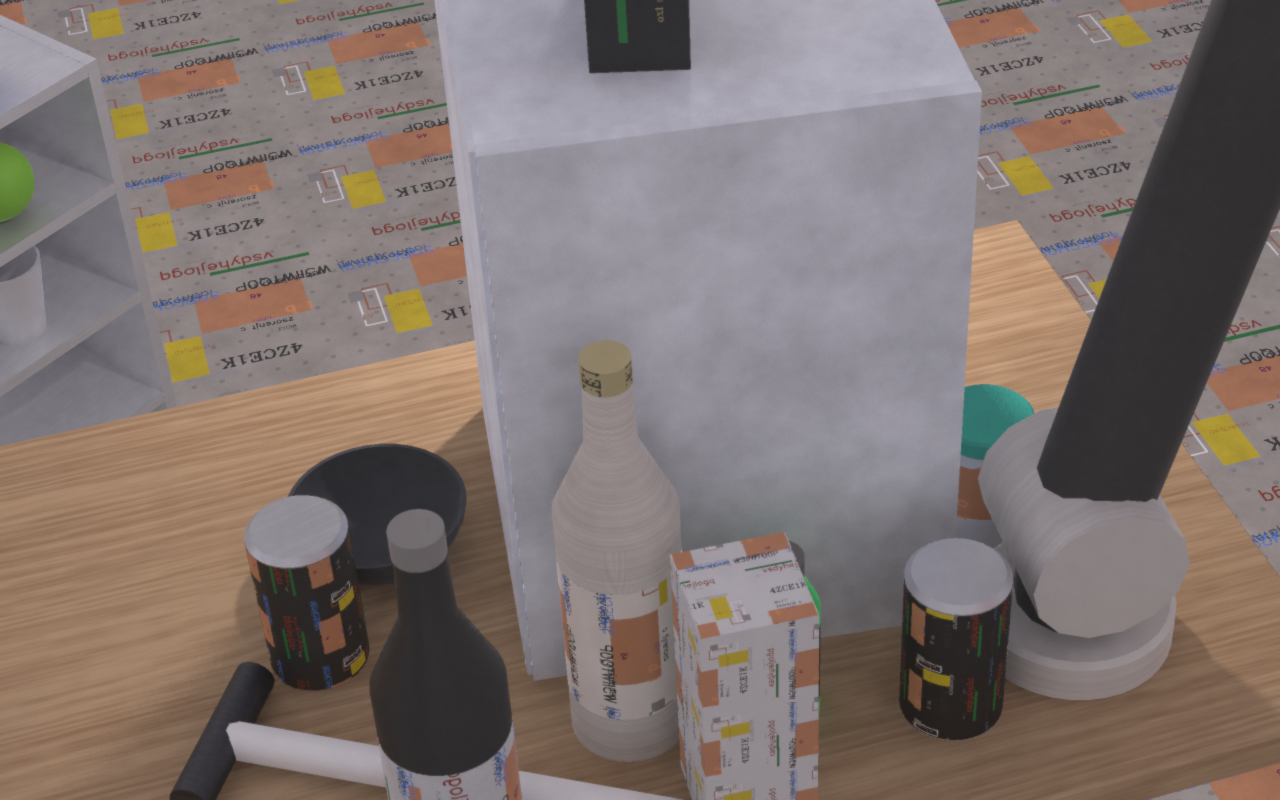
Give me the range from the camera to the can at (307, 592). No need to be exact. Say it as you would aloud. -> one hundred forty-seven centimetres
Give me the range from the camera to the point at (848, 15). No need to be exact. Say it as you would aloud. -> one hundred thirty-five centimetres
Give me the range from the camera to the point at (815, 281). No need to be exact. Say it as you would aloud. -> one hundred thirty-five centimetres
